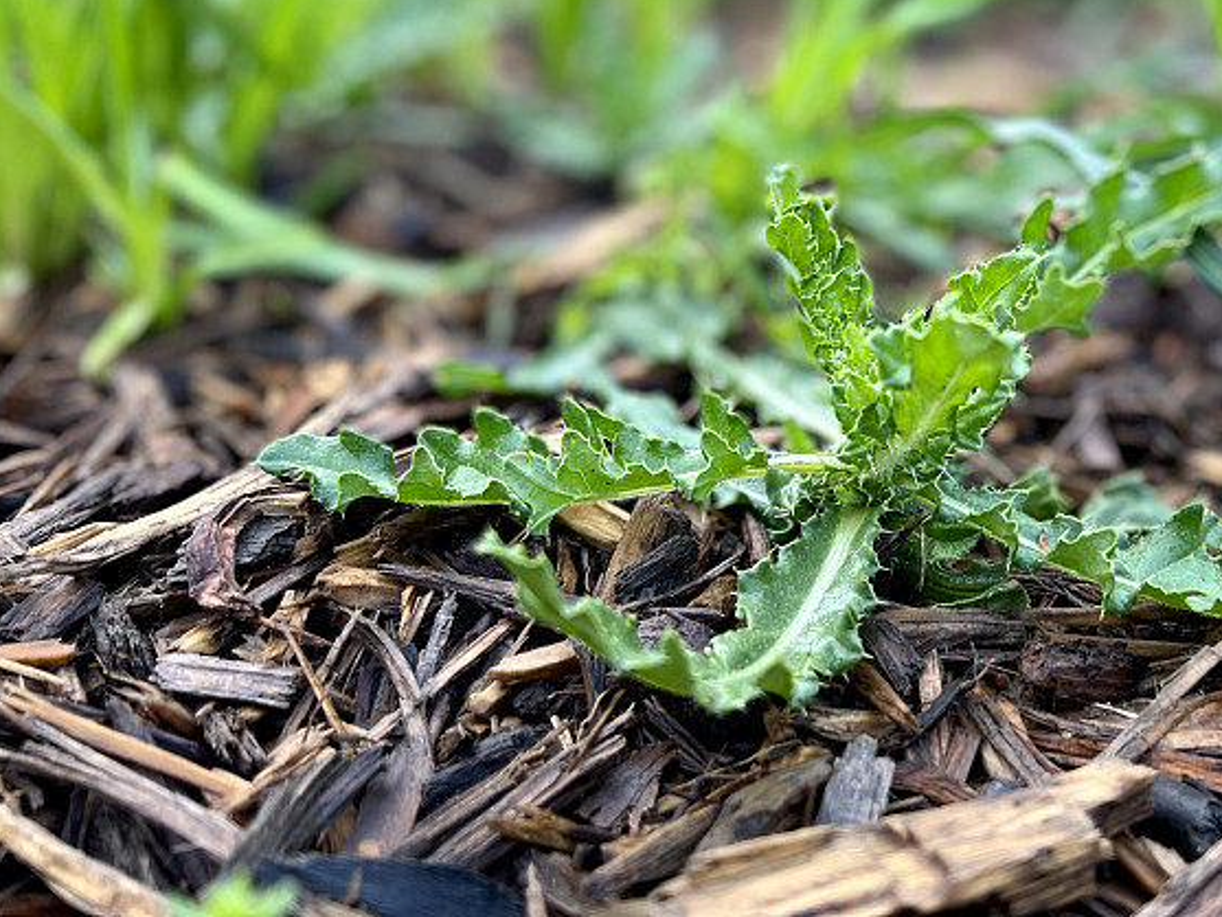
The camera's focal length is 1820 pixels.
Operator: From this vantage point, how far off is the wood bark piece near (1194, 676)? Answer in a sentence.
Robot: That's 23.2 cm.
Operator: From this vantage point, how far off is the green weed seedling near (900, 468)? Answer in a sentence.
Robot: That's 23.7 cm.
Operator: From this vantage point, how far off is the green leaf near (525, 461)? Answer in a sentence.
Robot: That's 23.2 cm.
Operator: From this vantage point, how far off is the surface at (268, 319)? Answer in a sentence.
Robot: That's 33.6 cm.
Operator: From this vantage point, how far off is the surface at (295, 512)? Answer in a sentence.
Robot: That's 24.6 cm.
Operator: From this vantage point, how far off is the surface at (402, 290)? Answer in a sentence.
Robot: That's 34.5 cm.
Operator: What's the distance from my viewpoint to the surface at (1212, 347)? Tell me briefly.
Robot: 34.3 cm, roughly.
